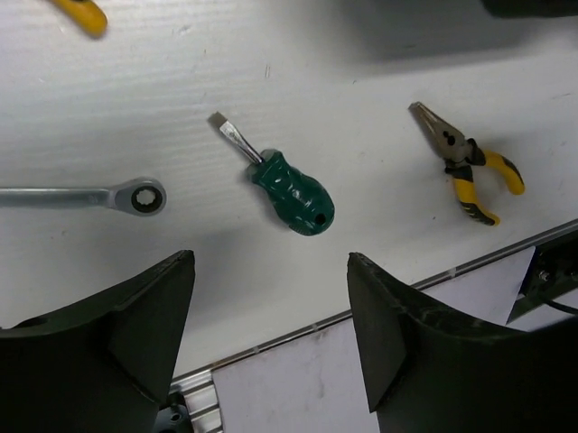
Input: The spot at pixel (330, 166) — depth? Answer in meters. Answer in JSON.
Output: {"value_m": 0.246}
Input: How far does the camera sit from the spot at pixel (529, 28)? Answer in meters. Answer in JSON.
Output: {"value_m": 0.274}
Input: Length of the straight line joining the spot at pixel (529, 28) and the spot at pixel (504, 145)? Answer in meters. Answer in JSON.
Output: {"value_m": 0.093}
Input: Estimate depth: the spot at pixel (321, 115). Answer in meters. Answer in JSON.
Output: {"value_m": 0.227}
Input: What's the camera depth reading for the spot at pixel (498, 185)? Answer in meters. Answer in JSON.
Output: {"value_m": 0.337}
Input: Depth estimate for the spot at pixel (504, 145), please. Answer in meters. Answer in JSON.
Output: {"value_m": 0.317}
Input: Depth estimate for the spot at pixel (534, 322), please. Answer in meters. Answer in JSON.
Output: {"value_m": 0.503}
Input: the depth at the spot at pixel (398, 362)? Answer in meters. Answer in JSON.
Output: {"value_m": 0.082}
